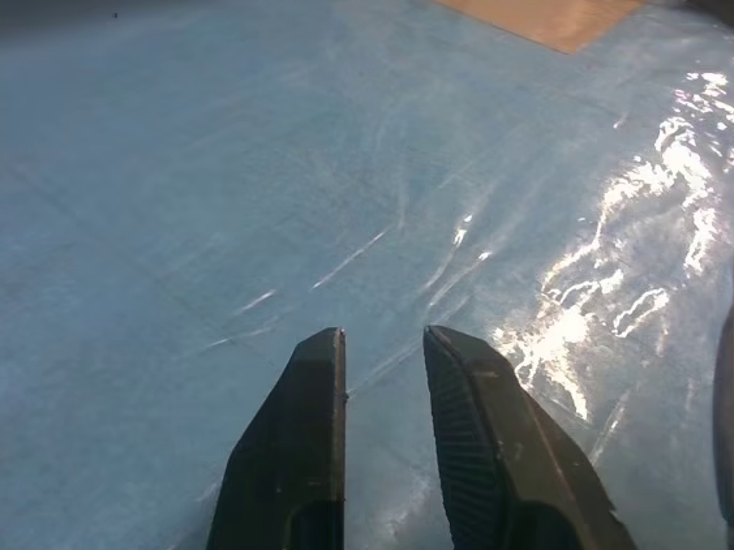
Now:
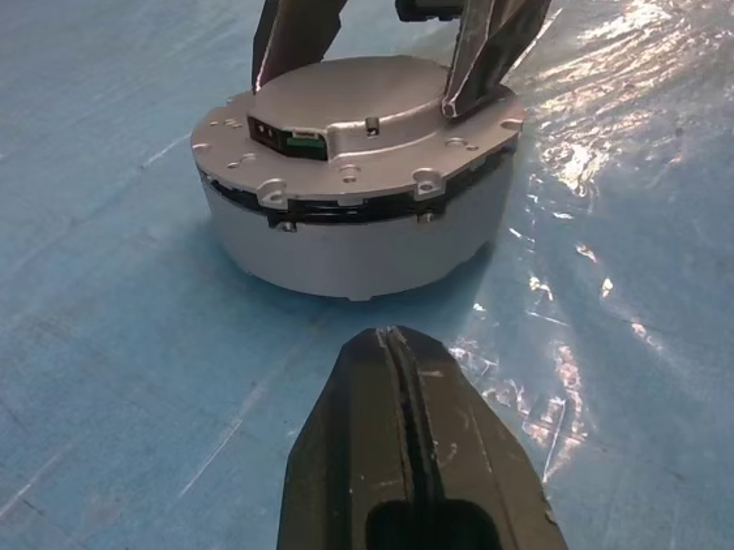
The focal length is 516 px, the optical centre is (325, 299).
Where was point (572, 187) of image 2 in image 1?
out of view
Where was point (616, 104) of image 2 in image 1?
out of view
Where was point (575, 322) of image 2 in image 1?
out of view
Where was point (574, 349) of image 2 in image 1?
out of view
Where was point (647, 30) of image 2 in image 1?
out of view
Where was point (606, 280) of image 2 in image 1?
out of view
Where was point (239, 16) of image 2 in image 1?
[508, 183]
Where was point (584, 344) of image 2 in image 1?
out of view
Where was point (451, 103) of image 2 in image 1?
out of view
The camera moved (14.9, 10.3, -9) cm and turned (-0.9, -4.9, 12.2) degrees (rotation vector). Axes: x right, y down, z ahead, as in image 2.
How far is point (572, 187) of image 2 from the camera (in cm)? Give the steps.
Same point in image 1: out of view, so can't triangulate
Depth ≈ 18.5 cm
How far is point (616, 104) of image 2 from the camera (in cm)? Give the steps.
Same point in image 1: out of view, so can't triangulate
Depth ≈ 22.2 cm
